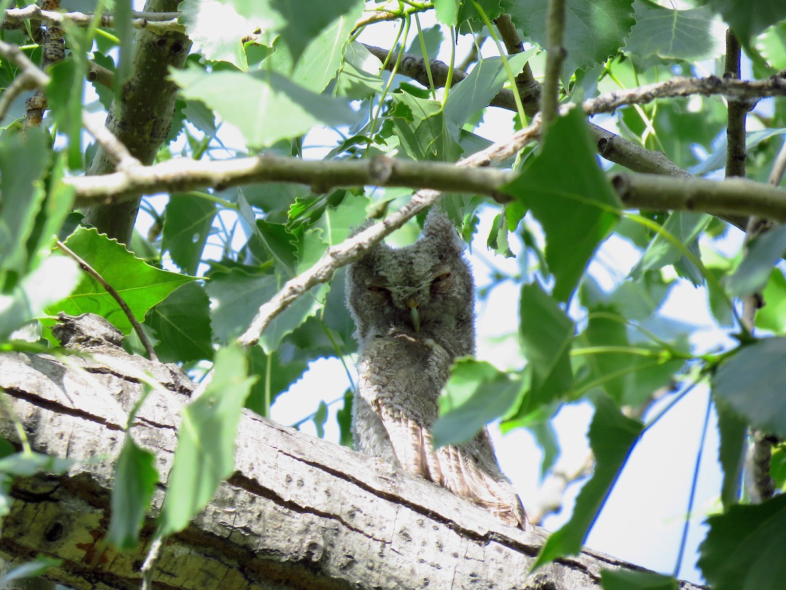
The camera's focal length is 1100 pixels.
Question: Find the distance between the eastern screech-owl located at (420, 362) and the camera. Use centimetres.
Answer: around 57.0 cm

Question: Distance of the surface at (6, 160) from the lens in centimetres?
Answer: around 26.0 cm

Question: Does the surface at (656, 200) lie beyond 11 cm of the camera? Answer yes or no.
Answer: yes

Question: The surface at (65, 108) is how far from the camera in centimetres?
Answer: around 25.6 cm

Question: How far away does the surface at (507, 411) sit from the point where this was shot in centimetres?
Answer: around 26.2 cm

